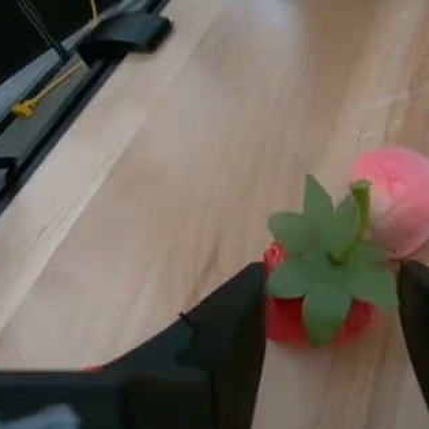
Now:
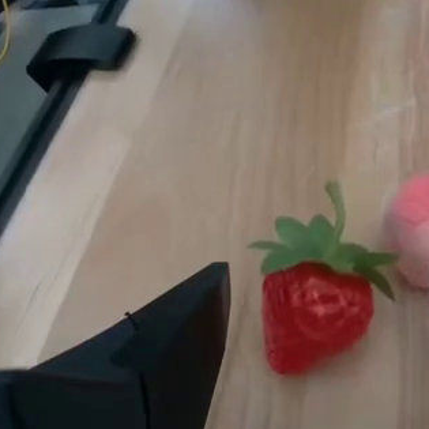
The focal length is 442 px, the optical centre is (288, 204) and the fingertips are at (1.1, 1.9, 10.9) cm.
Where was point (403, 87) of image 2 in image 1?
[400, 82]
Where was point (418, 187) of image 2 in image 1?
[376, 158]
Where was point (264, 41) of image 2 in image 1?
[282, 35]
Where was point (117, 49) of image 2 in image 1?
[152, 35]
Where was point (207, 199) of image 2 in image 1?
[201, 166]
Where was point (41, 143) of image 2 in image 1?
[75, 111]
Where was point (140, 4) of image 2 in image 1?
[182, 0]
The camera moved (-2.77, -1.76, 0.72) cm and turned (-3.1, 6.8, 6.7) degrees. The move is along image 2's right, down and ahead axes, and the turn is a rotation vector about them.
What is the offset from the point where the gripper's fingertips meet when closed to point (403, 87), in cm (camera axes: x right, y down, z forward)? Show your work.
In image 1: (400, 82)
Lens distortion: small
Without the rotation = (400, 82) rotated by (3.1, -6.8, -6.7) degrees = (331, 49)
Parallax in x = 331 - 403 = -72 px
Pixels from centre = 331 - 288 = 43 px
Depth = (focal length * move right - pixels from centre * move ahead) / parallax = (442 * (-2.77) - 43 * 0.72) / (-72) = (-1224.34 - 30.96) / (-72) = -1255.3 / (-72) = 17.4 cm
Right of the camera = (x - centre x) * depth / focal length = (403 - 288) * 17.4 / 442 = 4.5 cm
Down from the camera = (y - centre y) * depth / focal length = (87 - 204) * 17.4 / 442 = -4.6 cm
Offset = (right, down, depth) - fingertips = (4.5, -4.6, 17.4) - (1.1, 1.9, 10.9) = (3.4, -6.5, 6.5) cm
Between the fingers? no
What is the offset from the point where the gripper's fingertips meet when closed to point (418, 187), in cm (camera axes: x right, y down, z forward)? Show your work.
In image 1: (376, 158)
Lens distortion: small
Without the rotation = (376, 158) rotated by (3.1, -6.8, -6.7) degrees = (316, 128)
Parallax in x = 316 - 418 = -102 px
Pixels from centre = 316 - 288 = 28 px
Depth = (focal length * move right - pixels from centre * move ahead) / parallax = (442 * (-2.77) - 28 * 0.72) / (-102) = (-1224.34 - 20.16) / (-102) = -1244.5 / (-102) = 12.2 cm
Right of the camera = (x - centre x) * depth / focal length = (418 - 288) * 12.2 / 442 = 3.6 cm
Down from the camera = (y - centre y) * depth / focal length = (187 - 204) * 12.2 / 442 = -0.5 cm
Offset = (right, down, depth) - fingertips = (3.6, -0.5, 12.2) - (1.1, 1.9, 10.9) = (2.5, -2.4, 1.3) cm
Between the fingers? no
